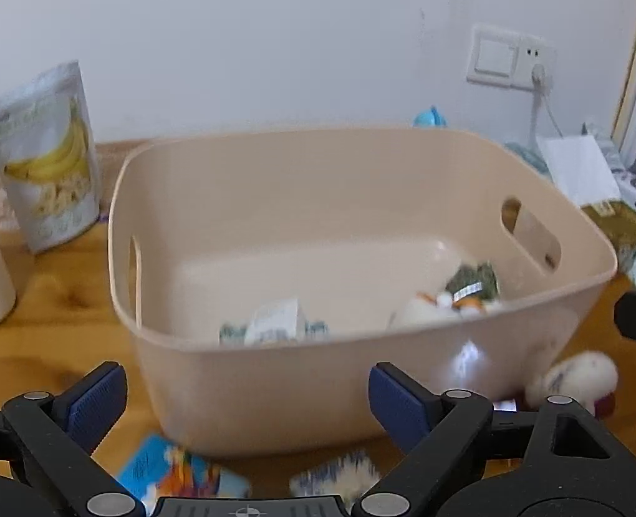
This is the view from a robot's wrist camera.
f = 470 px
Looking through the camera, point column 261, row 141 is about 33 cm away.
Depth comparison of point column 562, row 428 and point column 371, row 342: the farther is point column 371, row 342.
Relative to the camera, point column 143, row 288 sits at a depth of 27 cm.
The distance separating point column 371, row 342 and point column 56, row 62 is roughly 53 cm.
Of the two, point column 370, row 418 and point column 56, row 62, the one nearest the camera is point column 370, row 418.
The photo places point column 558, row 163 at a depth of 42 cm.
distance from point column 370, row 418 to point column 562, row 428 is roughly 16 cm
